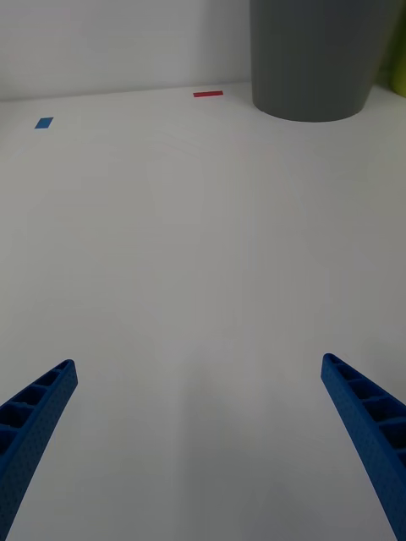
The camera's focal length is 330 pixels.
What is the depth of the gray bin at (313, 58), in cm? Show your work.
Physical size: about 16.2 cm
Edge pixels: (251, 61), (383, 61)
Size in pixels = 383 - 251 = 132 px
Depth = focal length * physical size / size in pixels = 330 * 16.2 / 132 = 40.5 cm
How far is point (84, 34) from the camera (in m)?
0.480
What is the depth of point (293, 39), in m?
0.369
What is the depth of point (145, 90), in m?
0.540
